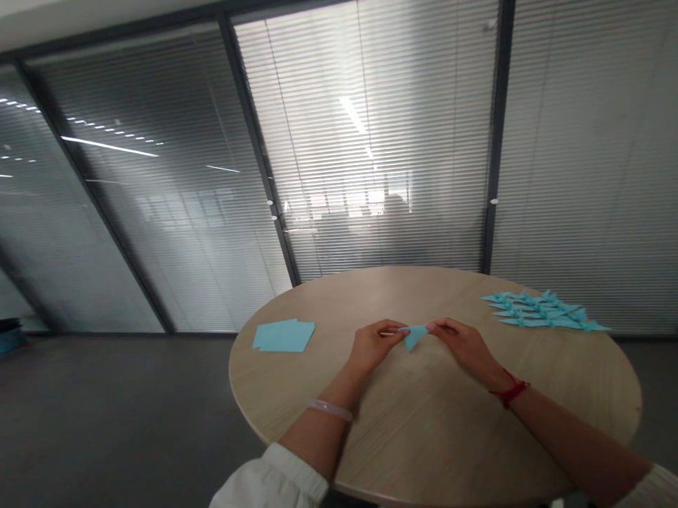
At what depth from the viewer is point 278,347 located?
514 millimetres

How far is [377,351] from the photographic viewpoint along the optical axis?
1.174 ft

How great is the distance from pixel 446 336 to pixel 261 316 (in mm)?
517

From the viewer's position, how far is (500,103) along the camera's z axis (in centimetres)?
85.2

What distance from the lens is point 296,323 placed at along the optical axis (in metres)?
0.61

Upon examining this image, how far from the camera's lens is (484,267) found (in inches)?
46.69

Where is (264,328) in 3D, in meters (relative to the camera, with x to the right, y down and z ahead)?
(-0.191, 0.257, 0.605)

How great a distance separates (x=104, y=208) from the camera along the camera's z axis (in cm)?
158.4

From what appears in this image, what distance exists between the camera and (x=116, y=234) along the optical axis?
1647mm

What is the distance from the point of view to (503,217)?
104.6 cm

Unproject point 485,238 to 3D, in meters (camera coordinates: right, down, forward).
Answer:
(0.759, -0.108, 1.105)

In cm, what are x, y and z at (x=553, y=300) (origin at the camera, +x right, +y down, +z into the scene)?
(56.6, 16.2, 54.5)

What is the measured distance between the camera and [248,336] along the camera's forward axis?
22.61 inches
